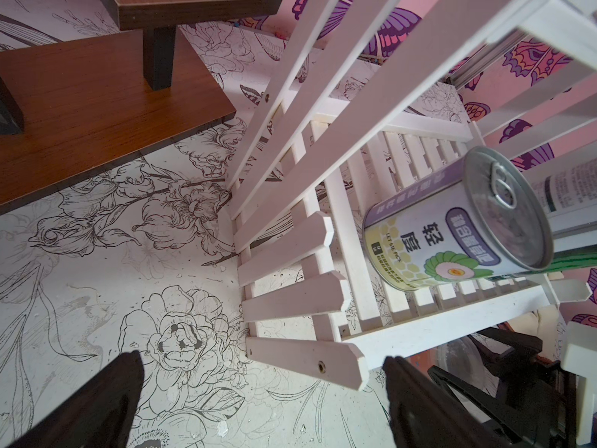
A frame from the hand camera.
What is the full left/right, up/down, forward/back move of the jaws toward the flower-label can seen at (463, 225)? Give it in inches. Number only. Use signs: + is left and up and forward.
(-4.4, 0.9, 2.6)
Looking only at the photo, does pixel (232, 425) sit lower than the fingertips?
yes
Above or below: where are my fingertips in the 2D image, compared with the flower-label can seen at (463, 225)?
below
